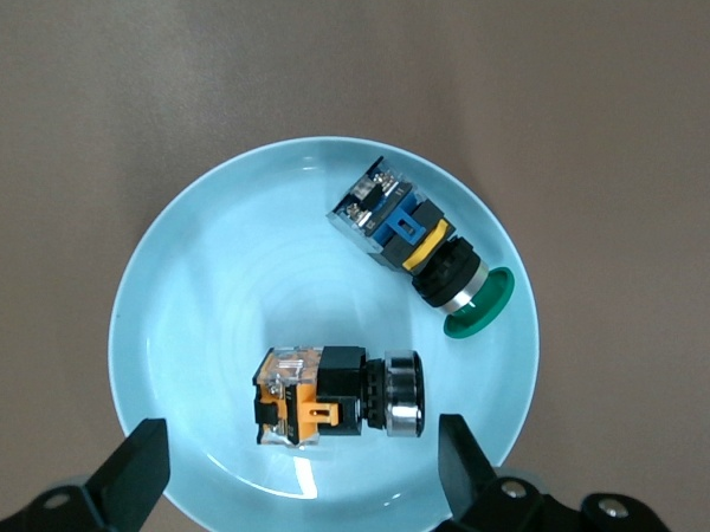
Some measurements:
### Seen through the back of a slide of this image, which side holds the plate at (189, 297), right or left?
right

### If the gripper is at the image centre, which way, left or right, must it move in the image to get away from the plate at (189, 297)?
right

